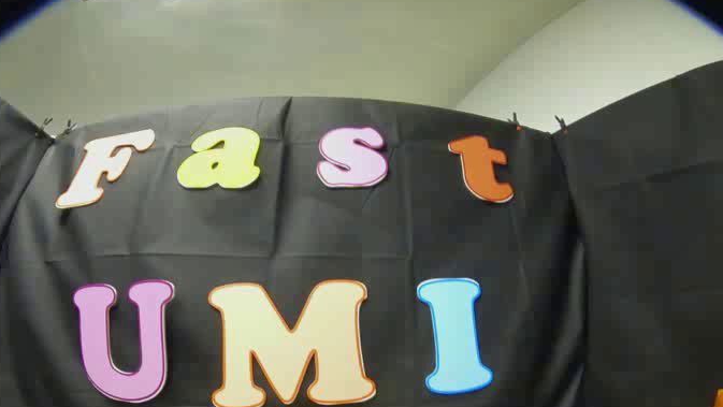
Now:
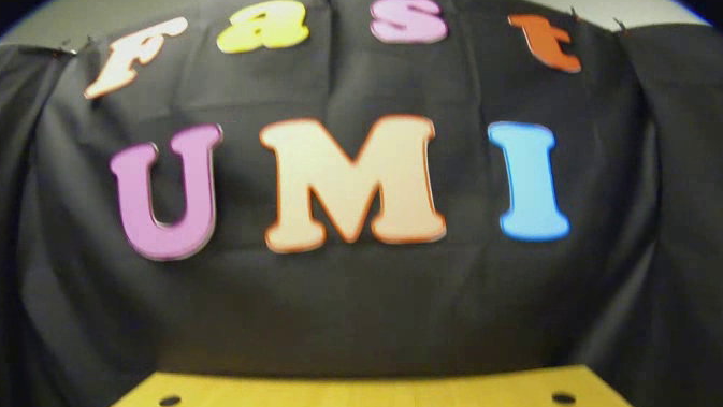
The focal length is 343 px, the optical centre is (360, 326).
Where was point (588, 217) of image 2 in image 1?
[512, 361]
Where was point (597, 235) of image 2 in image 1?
[521, 377]
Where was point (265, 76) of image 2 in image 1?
[217, 223]
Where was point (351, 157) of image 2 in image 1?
[290, 324]
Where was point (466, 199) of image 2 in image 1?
[395, 359]
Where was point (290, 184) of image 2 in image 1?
[234, 349]
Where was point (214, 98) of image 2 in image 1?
[169, 244]
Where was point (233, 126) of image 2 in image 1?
[185, 280]
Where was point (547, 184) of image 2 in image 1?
[471, 337]
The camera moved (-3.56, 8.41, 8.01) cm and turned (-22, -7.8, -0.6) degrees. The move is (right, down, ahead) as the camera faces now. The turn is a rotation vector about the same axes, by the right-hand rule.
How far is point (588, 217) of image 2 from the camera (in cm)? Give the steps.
Same point in image 1: (512, 361)
Lens distortion: too large to triangulate
Depth ≈ 58.0 cm
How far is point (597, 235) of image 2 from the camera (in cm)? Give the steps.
Same point in image 1: (521, 377)
Lens distortion: too large to triangulate
Depth ≈ 58.9 cm
